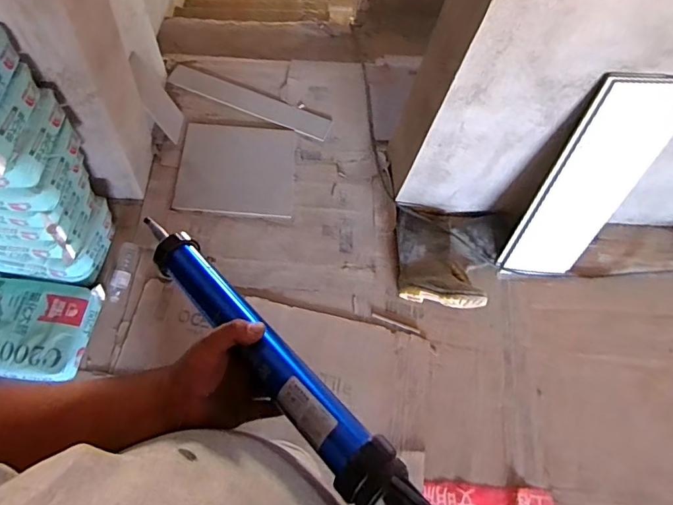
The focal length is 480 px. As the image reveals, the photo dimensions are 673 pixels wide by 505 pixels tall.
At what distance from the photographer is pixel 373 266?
1.84 meters

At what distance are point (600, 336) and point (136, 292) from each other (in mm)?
1620

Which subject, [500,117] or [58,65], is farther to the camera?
[500,117]

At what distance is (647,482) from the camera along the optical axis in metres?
1.69

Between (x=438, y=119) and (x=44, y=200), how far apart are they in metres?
1.17

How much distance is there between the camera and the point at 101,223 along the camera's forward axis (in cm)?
160.9

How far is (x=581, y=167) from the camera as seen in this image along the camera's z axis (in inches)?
63.75

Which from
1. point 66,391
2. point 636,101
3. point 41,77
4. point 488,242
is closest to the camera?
point 66,391

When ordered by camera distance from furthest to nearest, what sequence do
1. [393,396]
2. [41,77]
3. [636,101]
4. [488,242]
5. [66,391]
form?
[488,242] > [393,396] > [636,101] > [41,77] > [66,391]

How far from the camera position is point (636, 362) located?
70.33 inches

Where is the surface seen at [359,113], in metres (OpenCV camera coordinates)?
(0.095, -0.645, 2.162)

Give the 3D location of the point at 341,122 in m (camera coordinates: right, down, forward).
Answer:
(0.014, -0.599, 2.134)

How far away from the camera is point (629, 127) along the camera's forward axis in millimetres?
1474

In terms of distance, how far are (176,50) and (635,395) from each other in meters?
2.40

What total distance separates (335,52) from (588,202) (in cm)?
147.0

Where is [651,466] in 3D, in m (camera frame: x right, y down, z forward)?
(0.915, 0.618, 1.704)

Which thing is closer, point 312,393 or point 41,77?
point 312,393

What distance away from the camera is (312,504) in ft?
1.49

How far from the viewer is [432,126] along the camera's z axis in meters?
1.48

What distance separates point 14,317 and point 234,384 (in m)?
1.35

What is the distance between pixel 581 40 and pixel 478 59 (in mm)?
230

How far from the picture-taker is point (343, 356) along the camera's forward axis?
167.8 centimetres

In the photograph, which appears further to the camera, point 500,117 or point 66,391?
point 500,117
